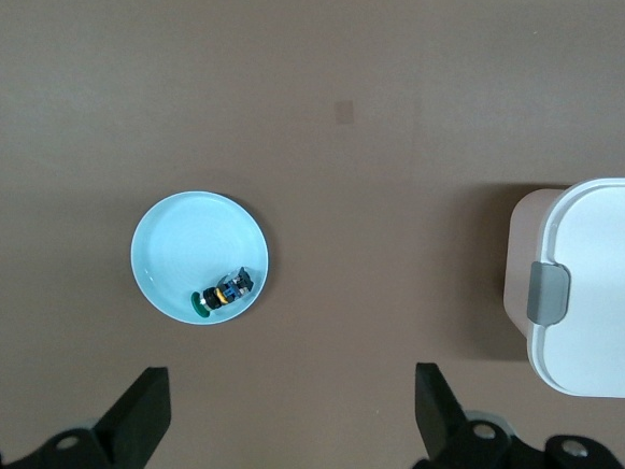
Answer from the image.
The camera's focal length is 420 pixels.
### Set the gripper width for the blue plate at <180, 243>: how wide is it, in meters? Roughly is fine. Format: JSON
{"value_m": 0.18}

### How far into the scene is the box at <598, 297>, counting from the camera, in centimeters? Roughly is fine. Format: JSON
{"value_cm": 43}

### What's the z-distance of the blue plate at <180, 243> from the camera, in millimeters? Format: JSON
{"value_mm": 562}

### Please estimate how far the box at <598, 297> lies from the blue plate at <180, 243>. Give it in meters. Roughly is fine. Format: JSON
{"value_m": 0.50}

